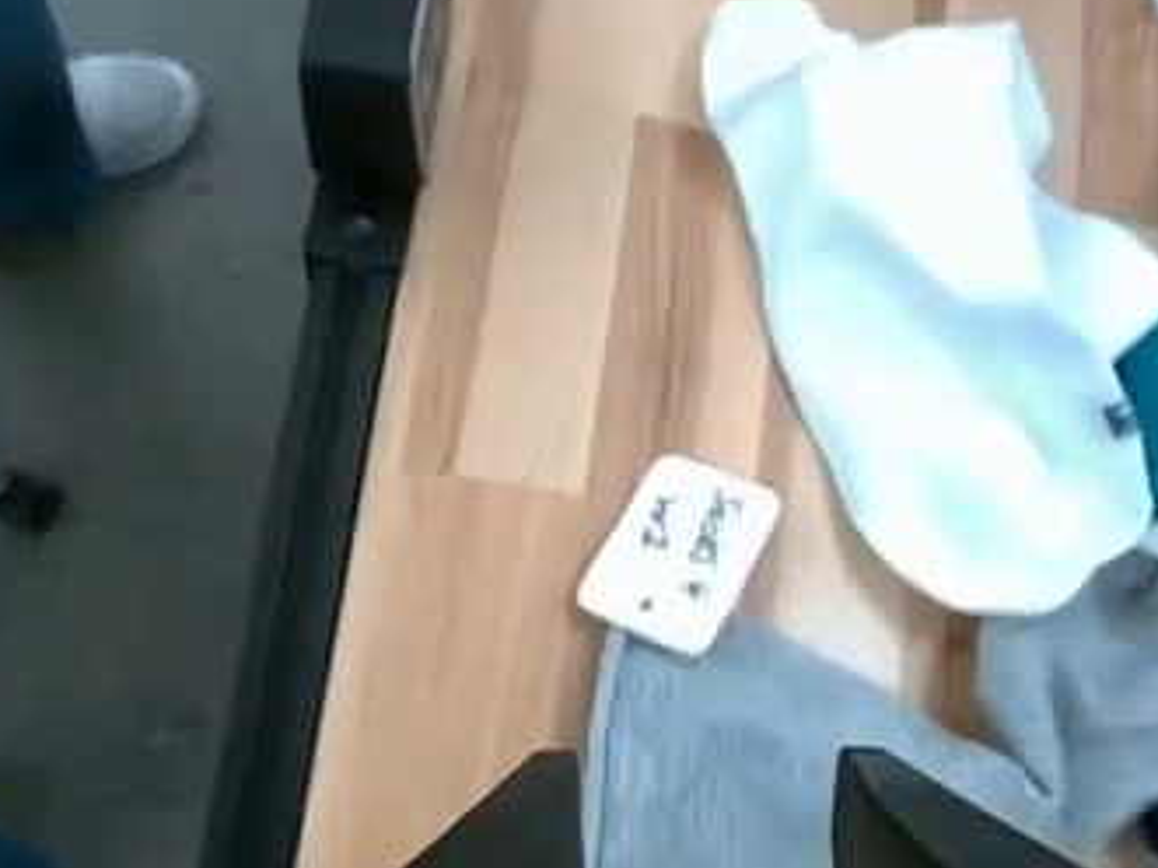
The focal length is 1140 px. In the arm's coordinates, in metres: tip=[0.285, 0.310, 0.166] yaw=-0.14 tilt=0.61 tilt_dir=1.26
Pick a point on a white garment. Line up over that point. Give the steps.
White garment: at (963, 299)
Where the gripper would land: (555, 847)
Offset right in the picture ≈ 0.090 m
Offset up in the picture ≈ 0.123 m
Picture right, in the arm's axes = (cos(yaw), sin(yaw)) = (cos(-0.14), sin(-0.14)) = (0.990, -0.140)
Picture up, in the arm's axes = (-sin(yaw), cos(yaw)) = (0.140, 0.990)
Move = offset right × picture right + offset up × picture up = 0.090 × (0.990, -0.140) + 0.123 × (0.140, 0.990) = (0.106, 0.109) m
New position = tip + move = (0.285, 0.310) + (0.106, 0.109) = (0.391, 0.419) m
Length of the move = √(0.106² + 0.109²) = 0.152 m
Lined up before moving (within 0.02 m)? 0.152 ≥ 0.02, so no
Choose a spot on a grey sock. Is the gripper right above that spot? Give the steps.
Grey sock: at (1131, 677)
Where the gripper would land: (555, 847)
Offset right in the picture ≈ 0.134 m
Offset up in the picture ≈ 0.039 m
Picture right, in the arm's axes = (cos(yaw), sin(yaw)) = (cos(-0.14), sin(-0.14)) = (0.990, -0.140)
Picture up, in the arm's axes = (-sin(yaw), cos(yaw)) = (0.140, 0.990)
Move = offset right × picture right + offset up × picture up = 0.134 × (0.990, -0.140) + 0.039 × (0.140, 0.990) = (0.138, 0.020) m
New position = tip + move = (0.285, 0.310) + (0.138, 0.020) = (0.423, 0.330) m
Length of the move = √(0.138² + 0.020²) = 0.139 m
Lined up (within 0.02 m)? 0.139 ≥ 0.02, so no
